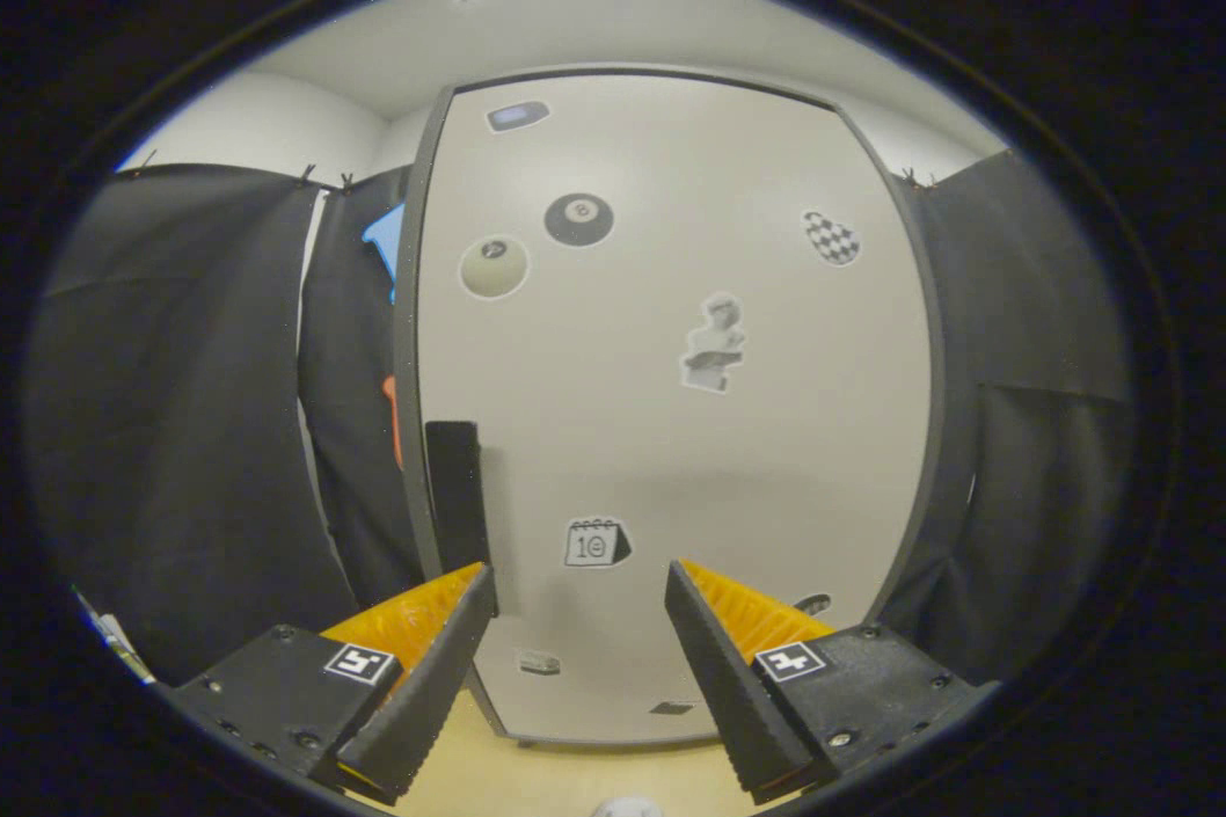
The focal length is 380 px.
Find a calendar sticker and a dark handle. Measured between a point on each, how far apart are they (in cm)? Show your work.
Calendar sticker: at (596, 541), depth ≈ 23.9 cm
Dark handle: at (453, 493), depth ≈ 22.4 cm
Gap across the image ≈ 9.7 cm
Depth gap = 23.9 - 22.4 = 1.5 cm
Total distance = sqrt(gap across the image^2 + depth gap^2) = sqrt(9.7^2 + 1.5^2) = 9.8 cm
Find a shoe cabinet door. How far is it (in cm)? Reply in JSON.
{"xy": [674, 407], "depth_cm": 21.6}
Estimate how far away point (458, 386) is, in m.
0.232
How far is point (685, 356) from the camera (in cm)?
20.9
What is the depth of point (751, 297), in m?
0.196
